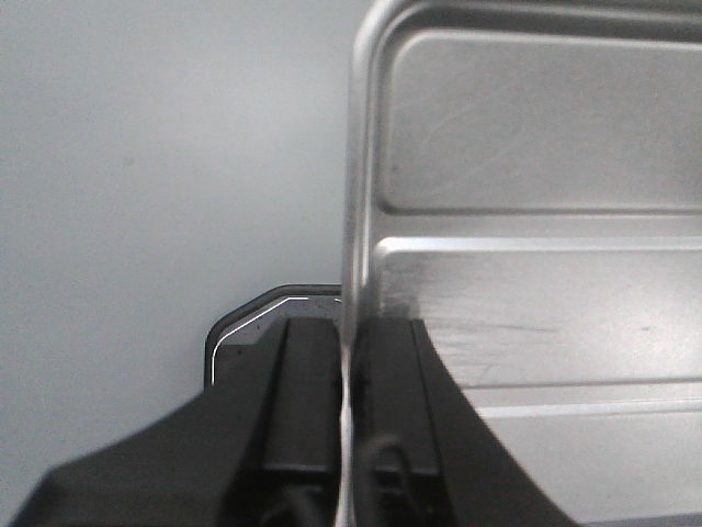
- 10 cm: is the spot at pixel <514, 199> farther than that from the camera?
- Yes
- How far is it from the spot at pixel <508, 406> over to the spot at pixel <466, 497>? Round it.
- 11 cm
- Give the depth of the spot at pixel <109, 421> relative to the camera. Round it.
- 97 cm
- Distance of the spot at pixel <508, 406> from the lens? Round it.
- 17 cm
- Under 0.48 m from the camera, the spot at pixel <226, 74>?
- No
